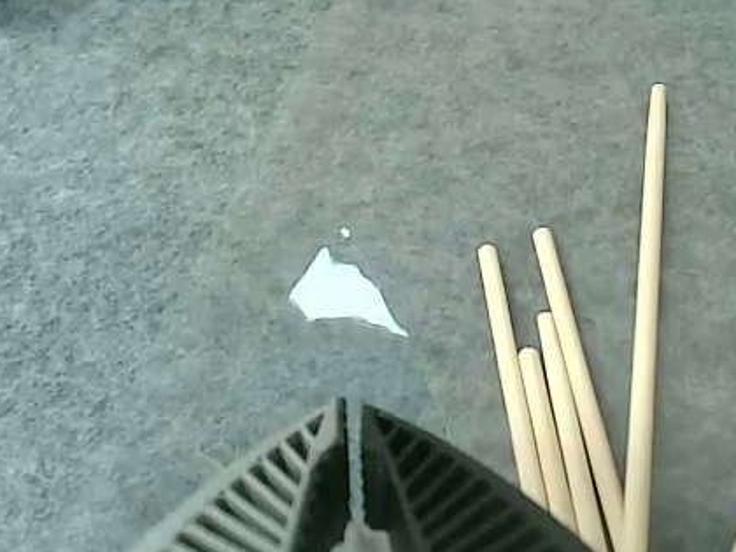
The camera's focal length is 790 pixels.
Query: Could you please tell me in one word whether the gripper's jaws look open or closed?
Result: Closed
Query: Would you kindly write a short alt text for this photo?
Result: A dark ribbed gripper points towards a bright white patch on a grey surface, with several pale wooden sticks lying to the right.
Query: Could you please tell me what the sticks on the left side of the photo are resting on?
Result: The sticks are actually on the right side of the photo, and they are resting on a grey, mottled surface.
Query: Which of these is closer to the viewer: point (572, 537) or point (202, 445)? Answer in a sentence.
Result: Of point (572, 537) and point (202, 445), the shallower in depth is point (572, 537).
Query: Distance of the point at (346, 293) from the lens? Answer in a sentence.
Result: Looking through the camera, the point at (346, 293) is about 0.241 m away.
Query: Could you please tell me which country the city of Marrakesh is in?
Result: Marrakesh is in Morocco.
